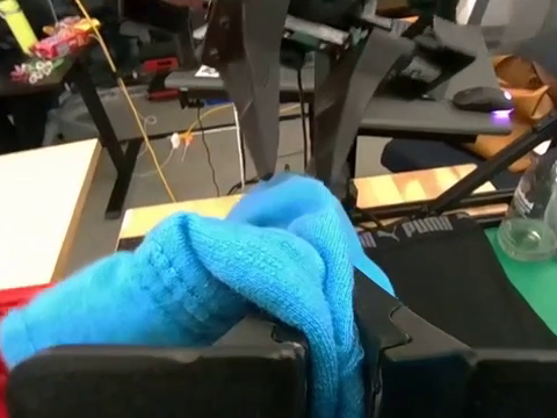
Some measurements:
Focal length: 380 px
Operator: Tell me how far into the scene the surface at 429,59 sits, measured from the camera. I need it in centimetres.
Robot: around 21.6 cm
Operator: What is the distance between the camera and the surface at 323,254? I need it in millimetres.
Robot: around 83 mm
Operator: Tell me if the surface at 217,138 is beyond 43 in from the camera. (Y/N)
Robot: Y
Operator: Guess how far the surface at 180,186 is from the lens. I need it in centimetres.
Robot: around 221.5 cm
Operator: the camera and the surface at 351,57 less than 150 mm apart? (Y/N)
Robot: N
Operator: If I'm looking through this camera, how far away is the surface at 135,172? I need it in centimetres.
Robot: around 233.3 cm
